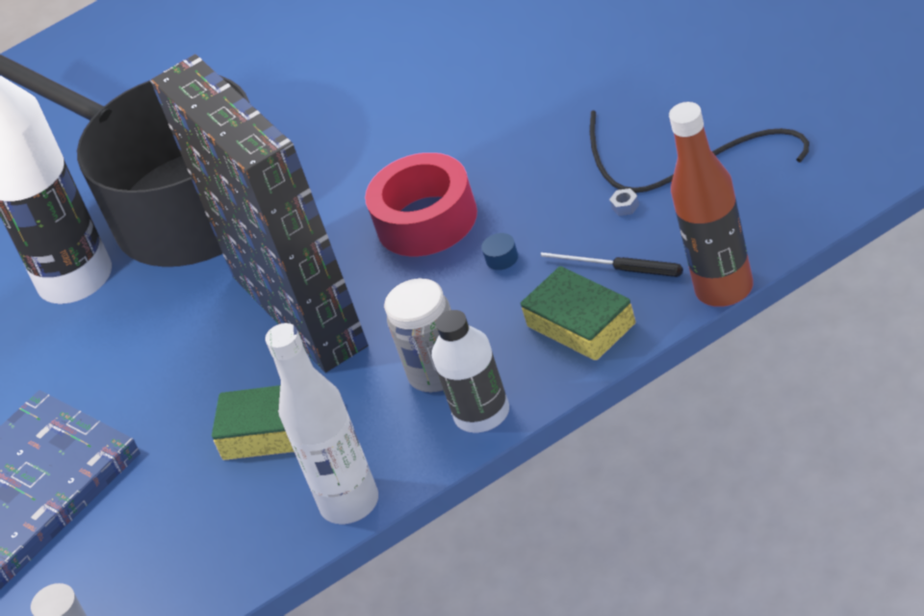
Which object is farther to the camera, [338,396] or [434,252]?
[434,252]

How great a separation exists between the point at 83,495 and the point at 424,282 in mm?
405

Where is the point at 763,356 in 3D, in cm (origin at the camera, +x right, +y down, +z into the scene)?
(45.8, 7.4, 364.7)

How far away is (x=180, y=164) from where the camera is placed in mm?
2776

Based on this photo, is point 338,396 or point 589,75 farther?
point 589,75

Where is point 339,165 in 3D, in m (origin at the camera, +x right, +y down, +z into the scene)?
(-0.138, -0.161, 2.713)

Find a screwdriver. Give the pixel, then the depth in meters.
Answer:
(630,265), 2.464 meters

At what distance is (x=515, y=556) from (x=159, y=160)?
977 millimetres

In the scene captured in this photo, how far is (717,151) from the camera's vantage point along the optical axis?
2.569 m

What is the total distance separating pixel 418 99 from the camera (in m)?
2.764

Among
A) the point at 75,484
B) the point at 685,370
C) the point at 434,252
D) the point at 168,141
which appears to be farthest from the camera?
the point at 685,370

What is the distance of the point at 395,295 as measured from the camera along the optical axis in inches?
93.42

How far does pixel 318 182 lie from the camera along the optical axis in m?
2.700

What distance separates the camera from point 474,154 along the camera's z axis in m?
2.669

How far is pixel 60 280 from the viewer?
262.9 centimetres

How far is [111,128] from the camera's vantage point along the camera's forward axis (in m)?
2.716

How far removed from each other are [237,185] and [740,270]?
50.4 cm

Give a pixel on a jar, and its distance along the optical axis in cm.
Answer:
(417, 329), 235.5 cm

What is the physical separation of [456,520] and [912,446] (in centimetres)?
67.4
